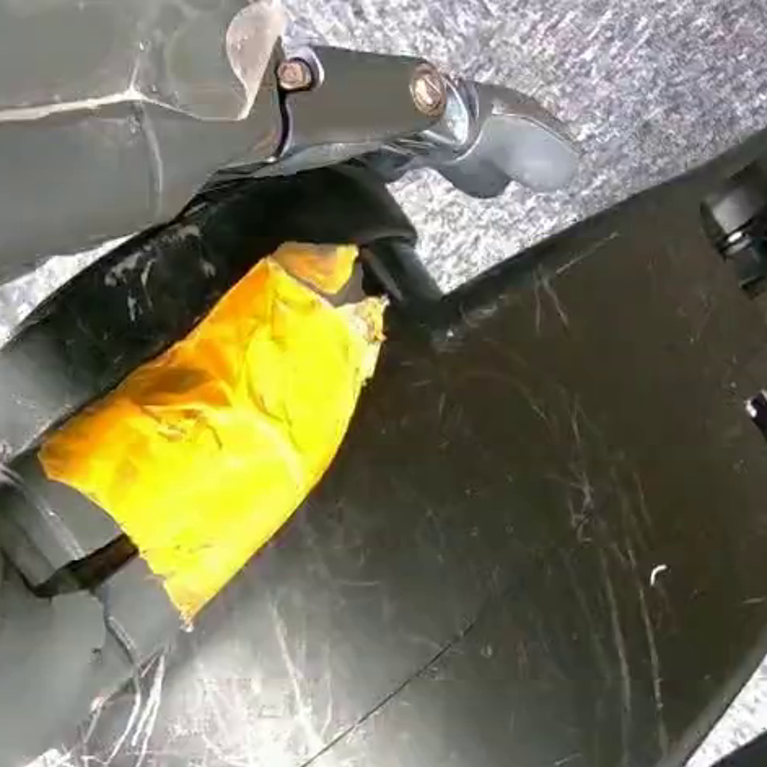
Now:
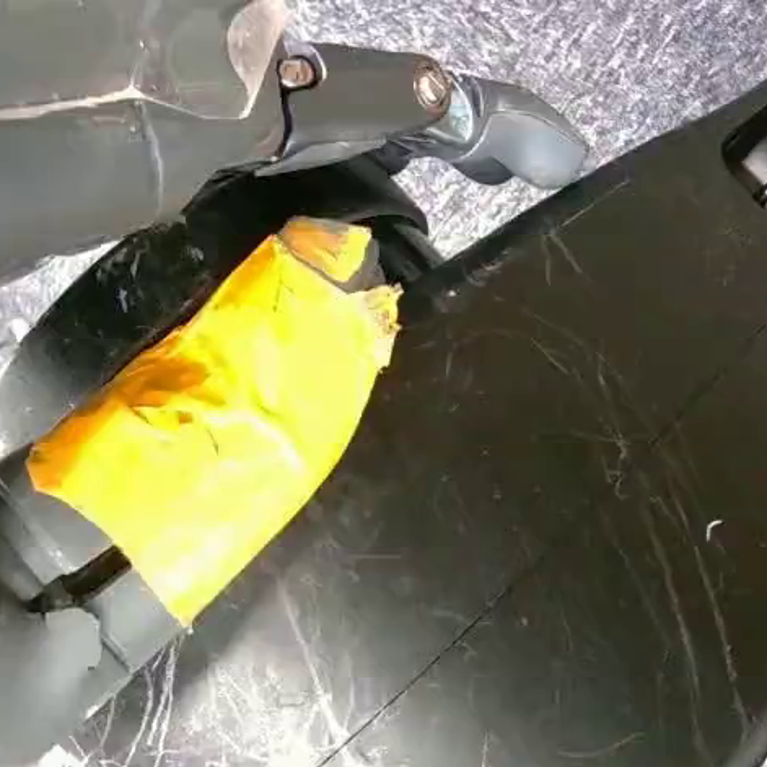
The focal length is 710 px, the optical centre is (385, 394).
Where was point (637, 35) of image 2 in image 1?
[613, 31]
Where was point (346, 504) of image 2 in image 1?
[338, 531]
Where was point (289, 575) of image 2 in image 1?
[280, 594]
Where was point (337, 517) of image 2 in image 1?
[330, 543]
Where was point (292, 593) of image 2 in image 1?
[282, 611]
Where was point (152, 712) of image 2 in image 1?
[137, 715]
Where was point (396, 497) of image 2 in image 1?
[384, 528]
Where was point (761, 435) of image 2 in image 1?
[706, 488]
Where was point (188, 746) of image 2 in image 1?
[170, 749]
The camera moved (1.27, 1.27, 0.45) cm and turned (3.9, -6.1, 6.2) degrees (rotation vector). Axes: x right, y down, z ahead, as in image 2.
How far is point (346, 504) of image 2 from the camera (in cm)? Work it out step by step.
In image 1: (338, 531)
Lens distortion: small
Corrected for the turn = (338, 531) rotated by (-3.9, 6.1, -6.2) degrees = (431, 582)
Parallax in x = 431 − 346 = 85 px
Pixels from centre = 431 − 385 = 46 px
Depth = (focal length × move right − pixels from centre × move ahead) ÷ parallax = (710 × 1.27 − 46 × 0.45) ÷ 85 = (901.7 − 20.7) ÷ 85 = 881 ÷ 85 = 10.4 cm
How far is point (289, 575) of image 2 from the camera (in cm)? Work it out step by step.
In image 1: (280, 594)
Lens distortion: small
Corrected for the turn = (280, 594) rotated by (-3.9, 6.1, -6.2) degrees = (380, 652)
Parallax in x = 380 − 289 = 91 px
Pixels from centre = 380 − 385 = -5 px
Depth = (focal length × move right − pixels from centre × move ahead) ÷ parallax = (710 × 1.27 − (-5) × 0.45) ÷ 91 = (901.7 − (-2.25)) ÷ 91 = 903.95 ÷ 91 = 9.9 cm
